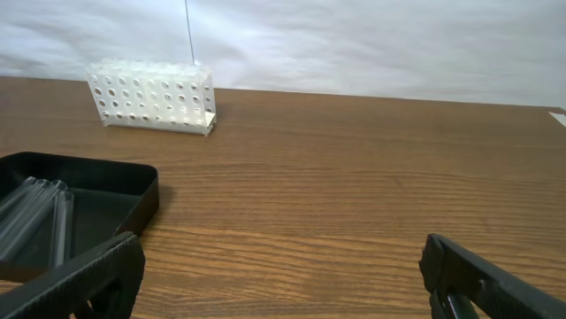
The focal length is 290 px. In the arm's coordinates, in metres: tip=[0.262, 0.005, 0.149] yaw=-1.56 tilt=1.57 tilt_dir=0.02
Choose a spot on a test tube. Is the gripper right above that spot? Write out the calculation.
Test tube: at (62, 239)
Where the gripper would land: below the picture
Gap right in the picture: about -0.222 m
Gap up in the picture: about 0.110 m
Picture right, in the arm's axes = (cos(yaw), sin(yaw)) = (cos(-1.56), sin(-1.56)) = (0.011, -1.000)
Picture up, in the arm's axes = (-sin(yaw), cos(yaw)) = (1.000, 0.011)
Move = gap right * picture right + gap up * picture up = -0.222 * (0.011, -1.000) + 0.110 * (1.000, 0.011) = (0.108, 0.223) m
New position = tip + move = (0.262, 0.005) + (0.108, 0.223) = (0.370, 0.228) m
Length of the move = sqrt(0.108^2 + 0.223^2) = 0.248 m
Lined up (within 0.02 m)? 0.248 >= 0.02, so no
